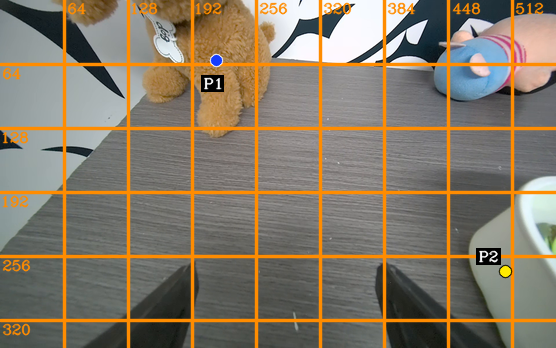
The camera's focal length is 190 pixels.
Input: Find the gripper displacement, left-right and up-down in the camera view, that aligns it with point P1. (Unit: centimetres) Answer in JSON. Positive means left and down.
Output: {"left_cm": 7.3, "down_cm": -9.0}
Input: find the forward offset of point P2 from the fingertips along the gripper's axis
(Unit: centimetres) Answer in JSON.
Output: {"answer_cm": 2.2}
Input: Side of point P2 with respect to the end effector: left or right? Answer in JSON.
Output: {"answer": "right"}
